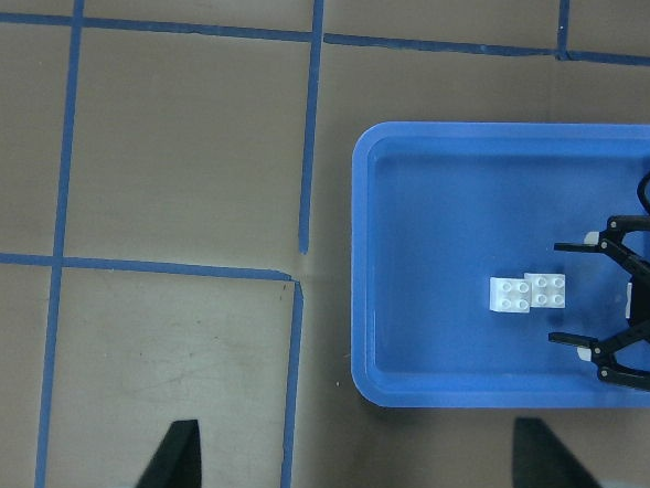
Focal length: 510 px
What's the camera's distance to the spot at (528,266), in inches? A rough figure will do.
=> about 20 in
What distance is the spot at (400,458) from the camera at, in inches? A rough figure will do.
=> about 20 in
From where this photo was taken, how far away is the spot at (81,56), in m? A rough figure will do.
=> about 0.51 m
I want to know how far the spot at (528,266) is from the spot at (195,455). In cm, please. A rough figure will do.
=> about 44 cm
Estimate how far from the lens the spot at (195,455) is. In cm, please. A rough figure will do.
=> about 14 cm
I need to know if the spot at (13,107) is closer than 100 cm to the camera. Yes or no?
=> yes
